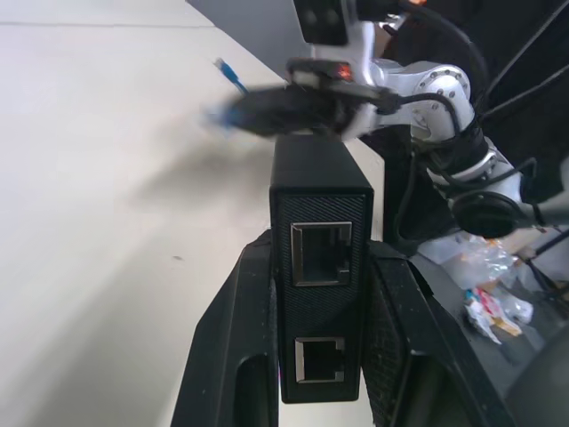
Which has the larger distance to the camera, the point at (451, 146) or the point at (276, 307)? the point at (451, 146)
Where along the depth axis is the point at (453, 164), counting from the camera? about 350 mm
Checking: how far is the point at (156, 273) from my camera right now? about 213 mm
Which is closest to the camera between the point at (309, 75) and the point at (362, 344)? the point at (362, 344)
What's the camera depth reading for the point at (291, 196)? about 72 mm
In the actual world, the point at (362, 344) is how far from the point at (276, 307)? about 21 mm
